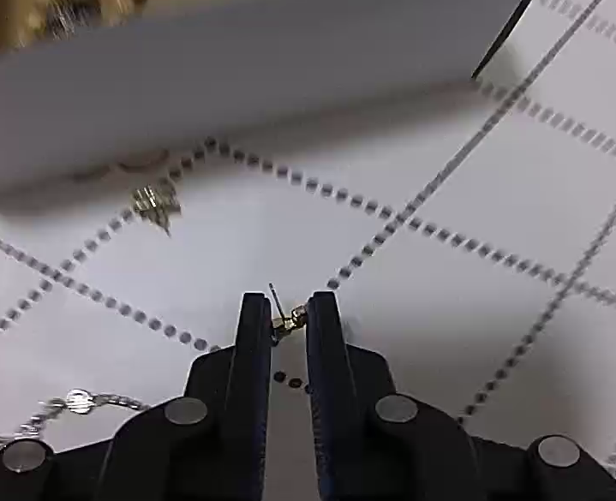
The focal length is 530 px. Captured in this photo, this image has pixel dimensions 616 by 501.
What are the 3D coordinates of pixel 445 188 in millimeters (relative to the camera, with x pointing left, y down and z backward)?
(-44, -19, -164)

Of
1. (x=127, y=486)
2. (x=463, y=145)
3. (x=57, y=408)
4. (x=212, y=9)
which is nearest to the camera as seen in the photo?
(x=127, y=486)

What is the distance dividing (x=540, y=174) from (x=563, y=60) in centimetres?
5.3

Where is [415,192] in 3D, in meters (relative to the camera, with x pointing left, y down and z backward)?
(-0.034, -0.018, -0.163)

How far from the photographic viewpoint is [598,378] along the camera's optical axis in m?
0.155

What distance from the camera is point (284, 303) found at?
0.153 meters

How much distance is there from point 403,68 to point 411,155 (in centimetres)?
2.9

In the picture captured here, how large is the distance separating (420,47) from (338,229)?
0.193 ft

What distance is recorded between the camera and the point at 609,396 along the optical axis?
6.07 inches

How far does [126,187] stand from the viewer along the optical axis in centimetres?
15.5

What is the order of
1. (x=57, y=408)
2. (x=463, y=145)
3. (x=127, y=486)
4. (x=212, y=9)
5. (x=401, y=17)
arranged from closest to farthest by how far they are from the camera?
(x=127, y=486) < (x=212, y=9) < (x=401, y=17) < (x=57, y=408) < (x=463, y=145)

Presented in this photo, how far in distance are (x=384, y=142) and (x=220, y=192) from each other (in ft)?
0.179

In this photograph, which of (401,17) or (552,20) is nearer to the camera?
(401,17)

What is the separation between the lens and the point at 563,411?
152mm

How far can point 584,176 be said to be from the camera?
170mm

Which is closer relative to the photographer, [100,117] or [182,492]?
[182,492]

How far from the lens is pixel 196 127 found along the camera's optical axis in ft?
0.487

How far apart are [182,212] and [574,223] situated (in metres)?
0.130

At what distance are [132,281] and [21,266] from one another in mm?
37

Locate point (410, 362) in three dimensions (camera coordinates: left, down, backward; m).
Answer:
(-0.030, 0.034, -0.152)

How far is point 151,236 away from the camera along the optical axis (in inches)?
6.02

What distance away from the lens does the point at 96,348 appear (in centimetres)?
14.5

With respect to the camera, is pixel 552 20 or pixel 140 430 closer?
pixel 140 430
